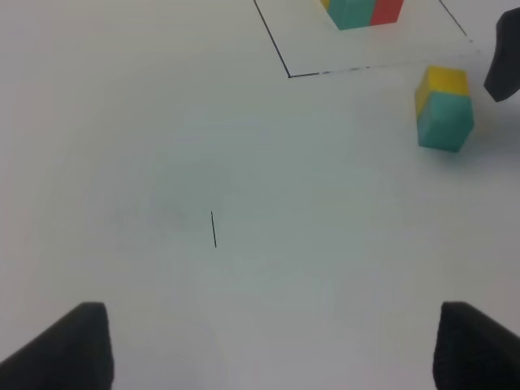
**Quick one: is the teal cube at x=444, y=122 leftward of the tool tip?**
No

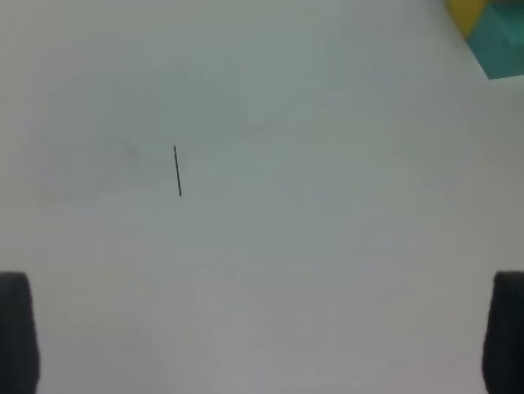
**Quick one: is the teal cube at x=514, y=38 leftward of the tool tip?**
No

